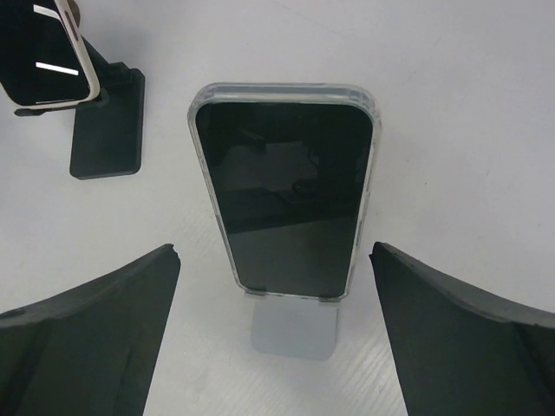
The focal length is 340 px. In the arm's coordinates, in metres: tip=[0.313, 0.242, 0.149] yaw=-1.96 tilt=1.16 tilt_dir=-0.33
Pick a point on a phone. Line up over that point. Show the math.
Phone: at (286, 151)
Going straight down, the gripper lands at: (287, 266)
Offset right in the image ≈ 0.008 m
Offset up in the image ≈ 0.039 m
Image right, in the arm's axes = (cos(yaw), sin(yaw)) = (cos(-1.96), sin(-1.96)) = (-0.379, -0.925)
Image up, in the arm's axes = (-sin(yaw), cos(yaw)) = (0.925, -0.379)
Move = offset right × image right + offset up × image up = 0.008 × (-0.379, -0.925) + 0.039 × (0.925, -0.379) = (0.033, -0.022) m
New position = tip + move = (0.313, 0.242) + (0.033, -0.022) = (0.346, 0.220) m
Length of the move = √(0.033² + (-0.022)²) = 0.040 m
Lined up before moving (within 0.02 m)? 0.040 ≥ 0.02, so no
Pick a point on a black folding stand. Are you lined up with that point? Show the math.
Black folding stand: at (107, 146)
Going straight down, the gripper lands at: (287, 266)
Offset right in the image ≈ -0.183 m
Offset up in the image ≈ 0.127 m
Image right, in the arm's axes = (cos(yaw), sin(yaw)) = (cos(-1.96), sin(-1.96)) = (-0.379, -0.925)
Image up, in the arm's axes = (-sin(yaw), cos(yaw)) = (0.925, -0.379)
Move = offset right × image right + offset up × image up = -0.183 × (-0.379, -0.925) + 0.127 × (0.925, -0.379) = (0.187, 0.121) m
New position = tip + move = (0.313, 0.242) + (0.187, 0.121) = (0.500, 0.363) m
Length of the move = √(0.187² + 0.121²) = 0.223 m
Lined up (within 0.02 m)? 0.223 ≥ 0.02, so no
